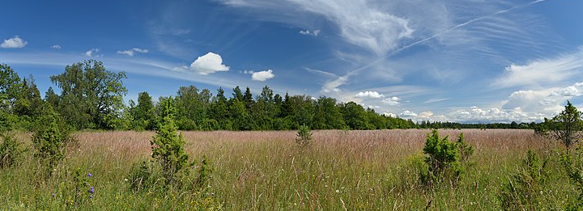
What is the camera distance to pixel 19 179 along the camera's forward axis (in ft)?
13.3

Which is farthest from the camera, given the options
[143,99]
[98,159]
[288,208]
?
[143,99]

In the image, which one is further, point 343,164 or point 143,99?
point 143,99

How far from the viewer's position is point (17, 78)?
25011 millimetres

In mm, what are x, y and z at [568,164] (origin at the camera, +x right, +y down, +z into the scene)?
(4091, 873, 3913)

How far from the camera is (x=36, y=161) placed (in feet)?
16.2

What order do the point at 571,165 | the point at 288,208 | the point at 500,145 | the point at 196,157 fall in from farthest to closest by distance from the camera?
the point at 500,145 > the point at 196,157 > the point at 571,165 > the point at 288,208

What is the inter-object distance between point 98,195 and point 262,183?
2.04 meters

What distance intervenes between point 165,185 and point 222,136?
9.76m

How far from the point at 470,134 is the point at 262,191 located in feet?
48.0

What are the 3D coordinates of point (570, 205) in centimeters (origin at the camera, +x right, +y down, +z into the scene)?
(289, 104, 275)

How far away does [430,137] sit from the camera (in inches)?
167

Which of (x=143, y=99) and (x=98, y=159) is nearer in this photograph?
(x=98, y=159)

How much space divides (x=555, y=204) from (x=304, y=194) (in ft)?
8.79

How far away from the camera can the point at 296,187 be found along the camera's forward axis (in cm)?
382

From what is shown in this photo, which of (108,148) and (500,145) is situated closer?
(108,148)

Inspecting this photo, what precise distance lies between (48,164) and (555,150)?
1052cm

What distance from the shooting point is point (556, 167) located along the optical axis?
17.4 ft

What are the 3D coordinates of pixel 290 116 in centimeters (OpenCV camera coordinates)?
(-17, 177, 4154)

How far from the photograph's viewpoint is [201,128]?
2776 cm

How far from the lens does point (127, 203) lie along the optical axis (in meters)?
3.01

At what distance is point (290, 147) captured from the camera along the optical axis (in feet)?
25.7

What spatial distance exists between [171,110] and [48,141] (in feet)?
9.64
